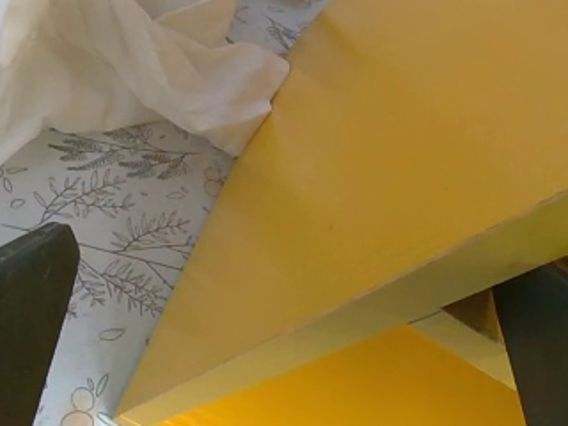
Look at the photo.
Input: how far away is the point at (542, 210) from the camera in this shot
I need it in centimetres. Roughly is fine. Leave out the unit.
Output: 11
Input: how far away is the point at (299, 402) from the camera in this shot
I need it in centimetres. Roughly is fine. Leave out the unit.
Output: 32
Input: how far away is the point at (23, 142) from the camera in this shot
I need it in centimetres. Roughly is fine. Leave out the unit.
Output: 30
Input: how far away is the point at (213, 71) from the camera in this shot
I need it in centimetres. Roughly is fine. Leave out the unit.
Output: 34
